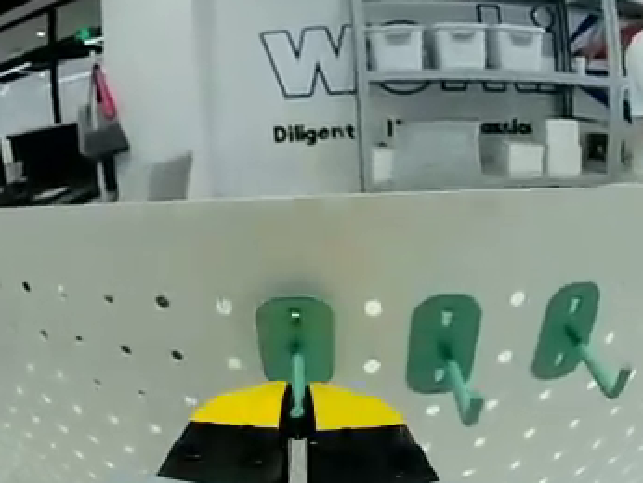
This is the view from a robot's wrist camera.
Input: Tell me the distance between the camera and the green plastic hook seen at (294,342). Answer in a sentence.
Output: It's roughly 0.4 feet from the lens.
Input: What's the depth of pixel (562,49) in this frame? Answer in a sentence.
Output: That's 6.9 feet.
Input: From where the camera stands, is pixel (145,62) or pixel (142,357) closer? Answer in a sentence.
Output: Pixel (142,357) is nearer the lens.
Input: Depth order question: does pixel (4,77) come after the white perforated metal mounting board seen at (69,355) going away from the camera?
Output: yes
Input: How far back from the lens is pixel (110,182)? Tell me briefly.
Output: Depth: 7.7 feet.
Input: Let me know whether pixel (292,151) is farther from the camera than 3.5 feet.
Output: yes
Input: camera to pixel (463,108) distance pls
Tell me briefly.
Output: About 7.6 feet.
